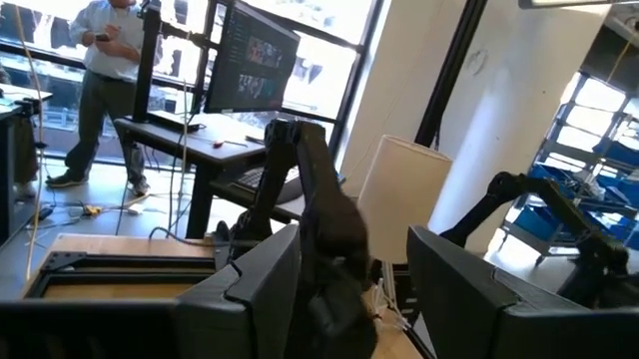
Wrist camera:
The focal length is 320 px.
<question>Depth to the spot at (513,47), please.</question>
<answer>290.9 centimeters.</answer>
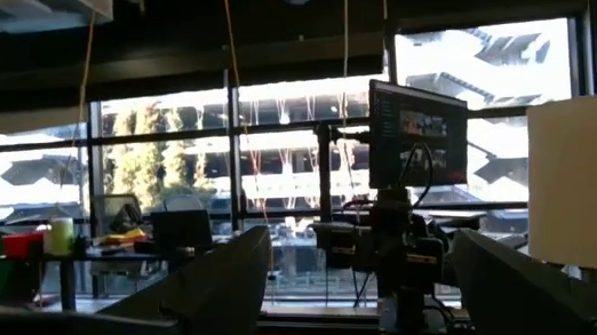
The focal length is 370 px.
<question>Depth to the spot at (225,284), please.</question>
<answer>7.3 centimeters.</answer>
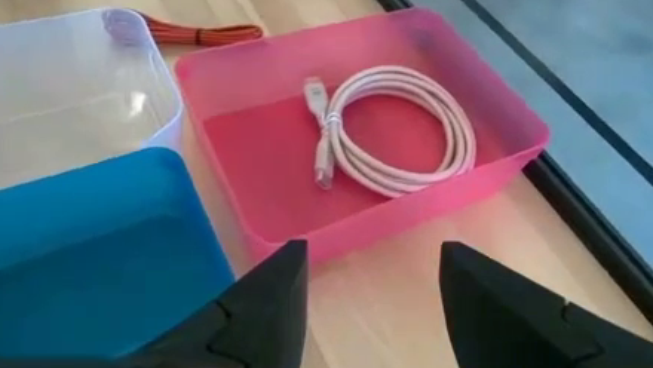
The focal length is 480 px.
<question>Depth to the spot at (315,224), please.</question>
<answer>37.9 centimeters.</answer>
